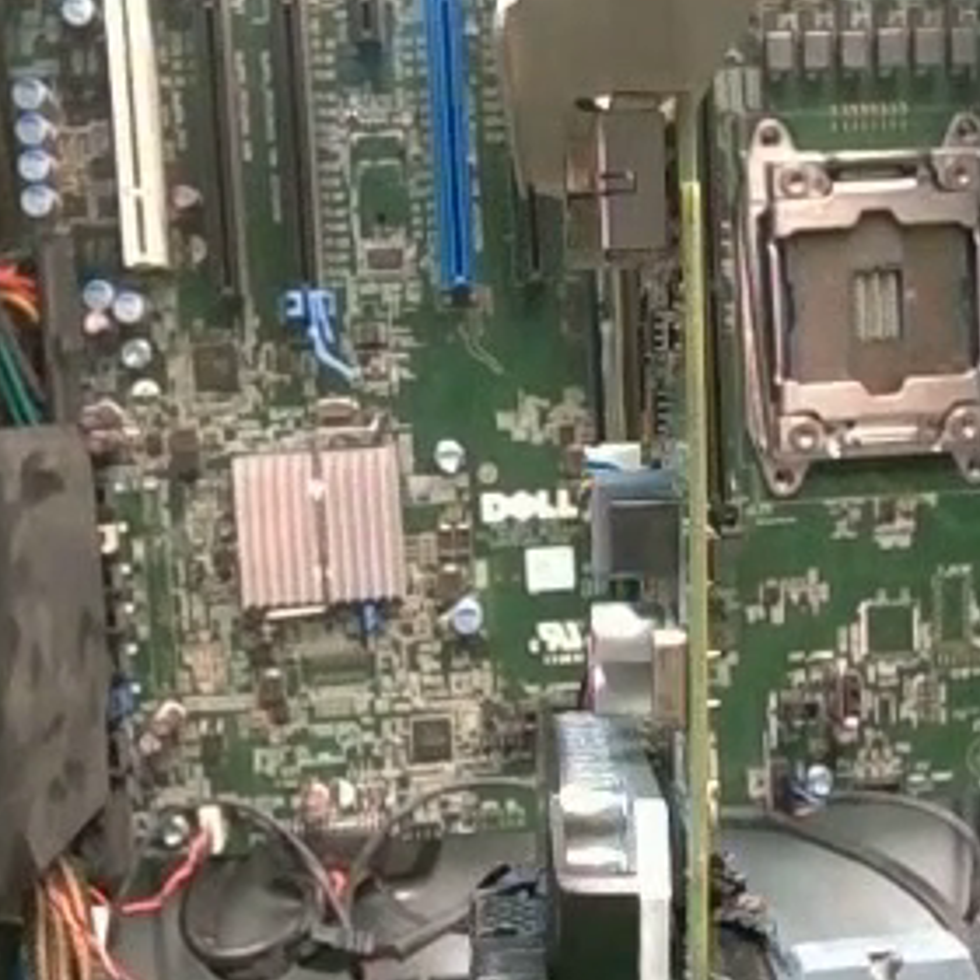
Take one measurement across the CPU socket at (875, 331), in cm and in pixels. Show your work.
Physical size ≈ 8.3 cm
Opposite edges: (866, 157), (882, 457)
Size in pixels = √((882 − 866)² + (457 − 157)²) = 300 px
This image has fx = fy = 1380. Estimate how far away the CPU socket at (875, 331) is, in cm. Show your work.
Depth = focal length × physical size / size in pixels = 1380 × 8.3 / 300 = 38.2 cm
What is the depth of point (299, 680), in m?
0.383
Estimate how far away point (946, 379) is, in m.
0.384
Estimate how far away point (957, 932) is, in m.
0.330
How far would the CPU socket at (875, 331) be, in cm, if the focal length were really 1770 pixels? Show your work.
Depth = focal length × physical size / size in pixels = 1770 × 8.3 / 300 = 49.0 cm
